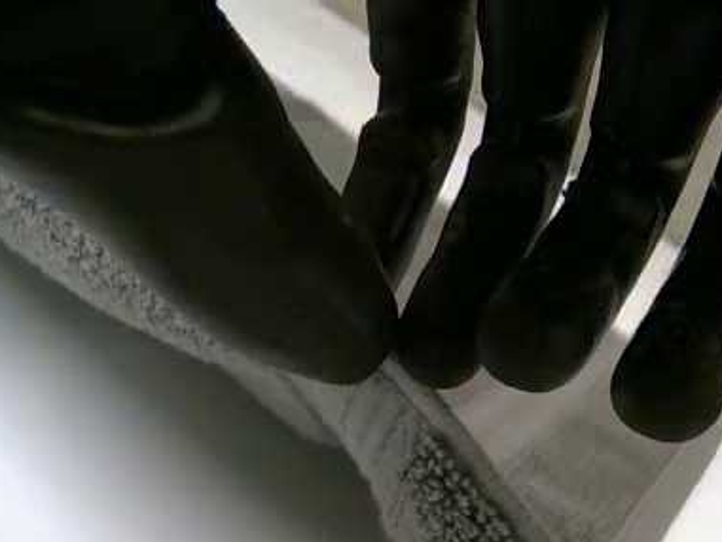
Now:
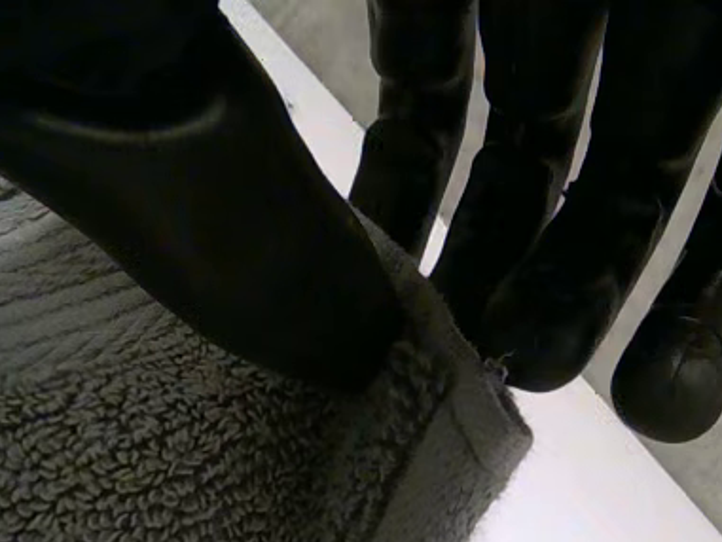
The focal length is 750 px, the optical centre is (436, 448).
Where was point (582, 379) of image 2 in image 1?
out of view
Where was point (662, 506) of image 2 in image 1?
out of view
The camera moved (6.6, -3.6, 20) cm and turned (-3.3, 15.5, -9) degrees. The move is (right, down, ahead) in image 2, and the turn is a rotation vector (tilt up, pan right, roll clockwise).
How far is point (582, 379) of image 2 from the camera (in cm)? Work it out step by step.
In image 1: out of view, so can't triangulate
Depth ≈ 52.3 cm
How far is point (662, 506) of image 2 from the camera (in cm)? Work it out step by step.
In image 1: out of view, so can't triangulate
Depth ≈ 48.1 cm
